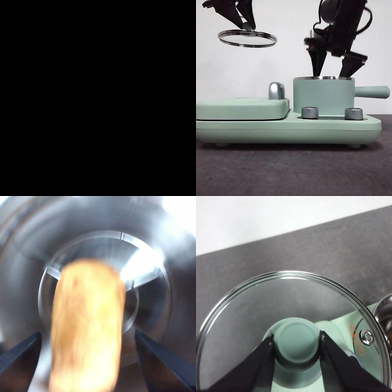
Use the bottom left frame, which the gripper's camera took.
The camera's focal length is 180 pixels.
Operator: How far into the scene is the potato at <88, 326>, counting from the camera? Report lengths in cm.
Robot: Looking through the camera, the potato at <88, 326> is about 10.5 cm away.
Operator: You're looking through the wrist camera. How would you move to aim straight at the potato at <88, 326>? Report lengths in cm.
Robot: To aim the arm at the potato at <88, 326>, jog it 0.0 cm left and 1.6 cm up.
